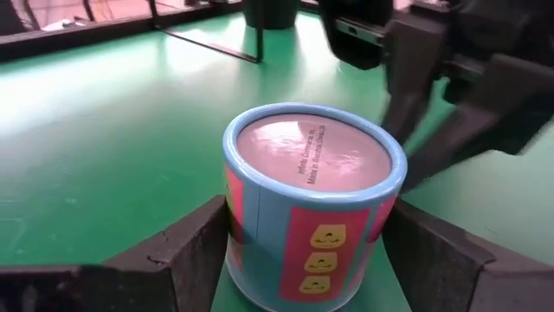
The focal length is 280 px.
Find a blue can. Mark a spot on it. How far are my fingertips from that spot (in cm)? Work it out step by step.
Where the fingertips would meet: pixel (305, 207), depth ≈ 11.0 cm
Blue can: pixel (305, 233), depth ≈ 7.8 cm
Forward = object depth - fingertip depth = 7.8 - 11.0 = -3.2 cm
Right of the fingertips ≈ -0.3 cm
Down from the fingertips ≈ 0.2 cm
Total distance = sqrt(forward^2 + right^2 + down^2) = sqrt((-3.2)^2 + (-0.3)^2 + 0.2^2) = 3.2 cm
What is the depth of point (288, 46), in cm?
37.1
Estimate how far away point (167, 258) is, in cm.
6.0
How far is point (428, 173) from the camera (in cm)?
11.8
